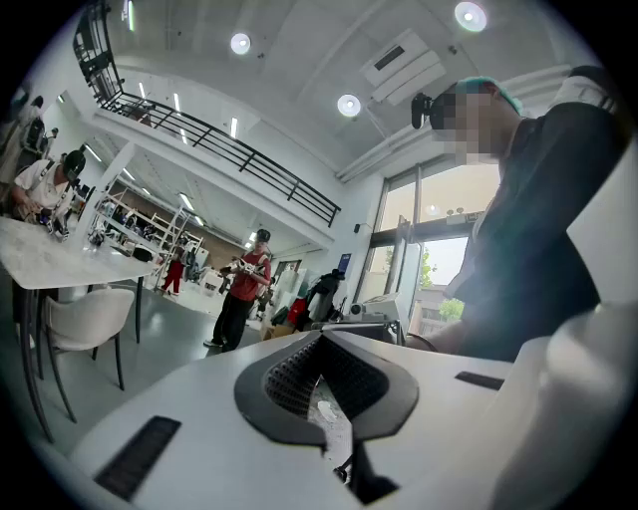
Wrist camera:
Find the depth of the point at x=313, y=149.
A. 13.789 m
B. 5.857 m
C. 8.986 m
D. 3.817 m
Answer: D
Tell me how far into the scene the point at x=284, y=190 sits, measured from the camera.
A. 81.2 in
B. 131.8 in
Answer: B
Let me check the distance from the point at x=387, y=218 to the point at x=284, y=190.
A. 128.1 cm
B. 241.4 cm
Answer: B
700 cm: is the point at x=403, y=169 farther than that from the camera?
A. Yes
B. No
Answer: B
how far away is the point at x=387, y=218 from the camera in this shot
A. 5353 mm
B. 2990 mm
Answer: B
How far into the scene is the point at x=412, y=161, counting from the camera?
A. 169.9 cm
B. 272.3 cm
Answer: B
